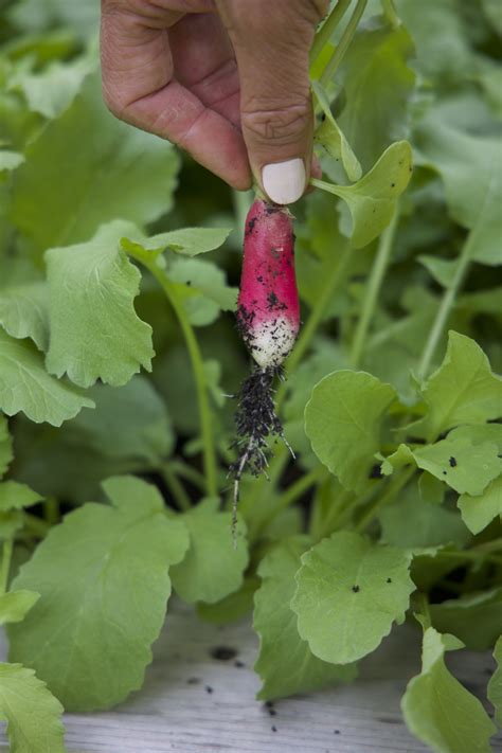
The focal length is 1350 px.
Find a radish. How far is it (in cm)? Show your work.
Location: (265, 329)
Opposite edges: (233, 526), (274, 205)
Span in pixels = sqrt((274 - 233)**2 + (526 - 205)**2) = 324 px
True span ~ 9.6 cm
Depth = focal length * true span / span in pixels = 1350 * 9.6 / 324 = 40.0 cm
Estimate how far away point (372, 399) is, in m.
0.412
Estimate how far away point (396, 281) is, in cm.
59.6
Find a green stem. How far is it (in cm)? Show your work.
Location: (196, 368)
Opposite edges: (156, 255), (217, 492)
Span in pixels = sqrt((217 - 156)**2 + (492 - 255)**2) = 245 px
True span ~ 8.4 cm
Depth = focal length * true span / span in pixels = 1350 * 8.4 / 245 = 46.3 cm
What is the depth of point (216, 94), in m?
0.423
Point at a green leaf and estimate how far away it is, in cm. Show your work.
Location: (99, 596)
Opposite edges: (63, 702), (141, 482)
Span in pixels = sqrt((141 - 63)**2 + (702 - 482)**2) = 233 px
True span ~ 7.3 cm
Depth = focal length * true span / span in pixels = 1350 * 7.3 / 233 = 42.3 cm
